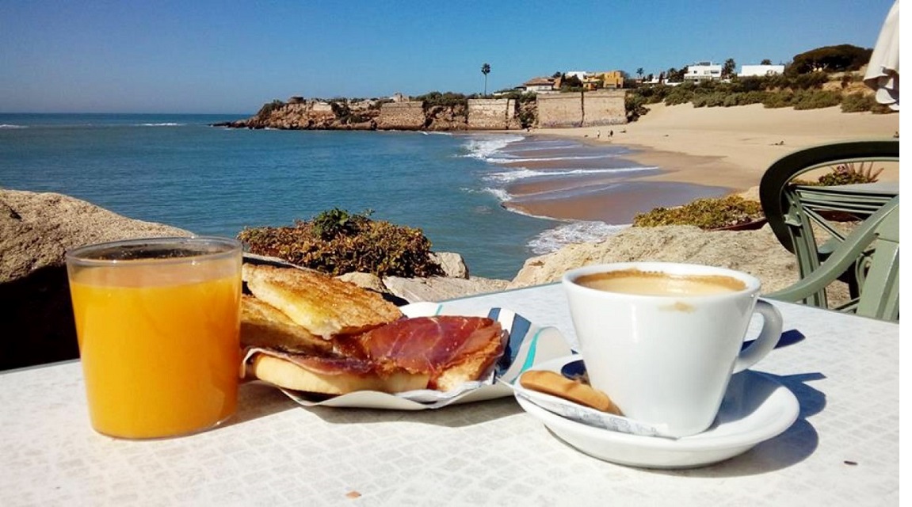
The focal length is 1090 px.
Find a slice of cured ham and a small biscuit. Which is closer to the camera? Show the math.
Slice of cured ham: at (391, 357), depth ≈ 63.1 cm
Small biscuit: at (567, 390), depth ≈ 55.8 cm
Depths: 55.8 < 63.1
Closer to the camera: small biscuit
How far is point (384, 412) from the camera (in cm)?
61.1
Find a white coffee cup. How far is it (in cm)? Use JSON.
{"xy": [666, 337], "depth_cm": 53.0}
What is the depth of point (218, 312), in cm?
58.3
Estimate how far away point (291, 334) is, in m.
0.656
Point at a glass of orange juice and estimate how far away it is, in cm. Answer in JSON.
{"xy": [158, 333], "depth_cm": 56.5}
